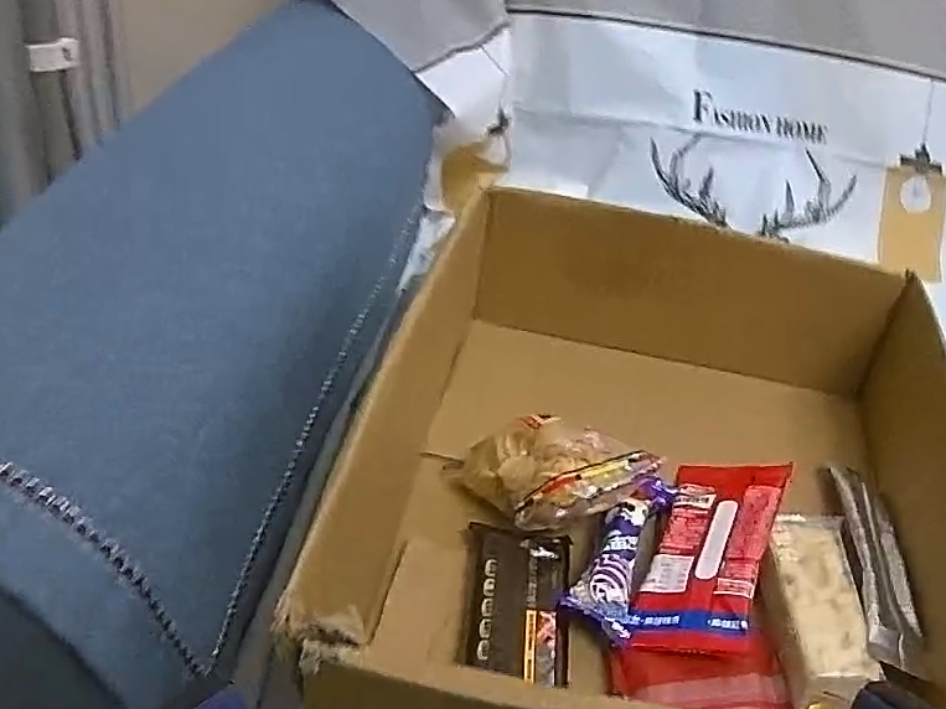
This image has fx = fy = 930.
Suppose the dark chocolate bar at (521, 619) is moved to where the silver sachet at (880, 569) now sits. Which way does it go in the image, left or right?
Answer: Right
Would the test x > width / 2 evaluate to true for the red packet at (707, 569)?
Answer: Yes
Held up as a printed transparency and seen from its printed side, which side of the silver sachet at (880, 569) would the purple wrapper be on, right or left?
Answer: Left
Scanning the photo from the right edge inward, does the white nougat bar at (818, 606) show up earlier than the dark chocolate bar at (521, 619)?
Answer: Yes
